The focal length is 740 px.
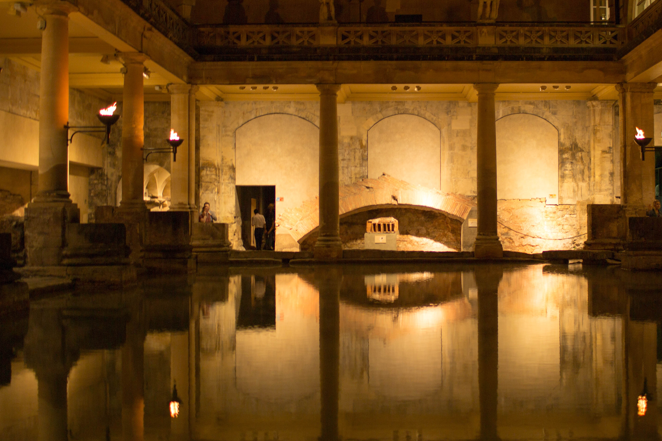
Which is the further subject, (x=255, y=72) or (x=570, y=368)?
(x=255, y=72)

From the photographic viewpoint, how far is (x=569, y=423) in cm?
389

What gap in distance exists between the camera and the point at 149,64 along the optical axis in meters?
20.6

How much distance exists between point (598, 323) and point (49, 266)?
944 cm

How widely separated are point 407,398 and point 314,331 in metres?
3.02

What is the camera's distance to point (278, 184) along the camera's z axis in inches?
1143

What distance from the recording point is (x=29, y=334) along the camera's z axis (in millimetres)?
7489

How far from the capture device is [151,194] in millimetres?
30639

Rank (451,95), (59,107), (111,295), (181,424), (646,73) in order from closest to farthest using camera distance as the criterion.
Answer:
(181,424) < (111,295) < (59,107) < (646,73) < (451,95)

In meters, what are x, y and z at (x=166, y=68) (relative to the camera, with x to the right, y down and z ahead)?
(-4.62, -4.28, 21.25)

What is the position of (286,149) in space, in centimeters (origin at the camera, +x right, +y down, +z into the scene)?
(-173, -277, 2906)

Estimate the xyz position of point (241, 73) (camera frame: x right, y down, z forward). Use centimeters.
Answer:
(-283, -468, 2383)

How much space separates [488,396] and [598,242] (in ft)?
59.9

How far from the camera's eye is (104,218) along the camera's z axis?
777 inches

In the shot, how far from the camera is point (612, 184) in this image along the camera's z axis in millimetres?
27705

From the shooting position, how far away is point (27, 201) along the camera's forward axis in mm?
24176

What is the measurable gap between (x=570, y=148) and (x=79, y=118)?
18038mm

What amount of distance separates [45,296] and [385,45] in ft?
49.4

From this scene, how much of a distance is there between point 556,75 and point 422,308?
1604 cm

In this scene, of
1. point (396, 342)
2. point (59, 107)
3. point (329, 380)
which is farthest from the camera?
point (59, 107)

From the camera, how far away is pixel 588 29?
23292 mm

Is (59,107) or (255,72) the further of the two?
(255,72)

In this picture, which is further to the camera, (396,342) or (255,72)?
(255,72)
